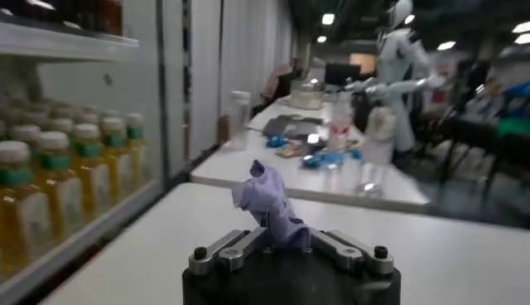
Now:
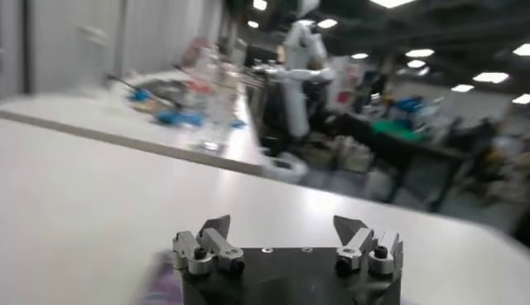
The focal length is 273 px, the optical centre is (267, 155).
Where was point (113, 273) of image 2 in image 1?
out of view
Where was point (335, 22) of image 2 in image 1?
[413, 16]
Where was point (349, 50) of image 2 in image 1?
[434, 42]
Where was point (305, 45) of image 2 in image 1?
[403, 56]
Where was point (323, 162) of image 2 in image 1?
[428, 172]
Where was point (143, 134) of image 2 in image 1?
[305, 183]
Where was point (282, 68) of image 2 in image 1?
[382, 84]
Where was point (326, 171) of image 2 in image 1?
[436, 184]
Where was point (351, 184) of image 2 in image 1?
[469, 194]
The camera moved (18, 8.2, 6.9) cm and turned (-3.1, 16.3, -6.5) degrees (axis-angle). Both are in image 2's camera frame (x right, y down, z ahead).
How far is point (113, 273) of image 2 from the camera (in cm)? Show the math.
In image 1: out of view, so can't triangulate
Estimated depth ≈ 27.0 cm
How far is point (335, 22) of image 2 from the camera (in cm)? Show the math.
In image 1: (413, 16)
Lens distortion: small
With the camera's turn undone = (413, 16) rotated by (3.1, -16.3, 6.5) degrees = (341, 25)
Shift in x = 341 - 335 = 6 px, too small to triangulate
Estimated depth ≈ 574.6 cm
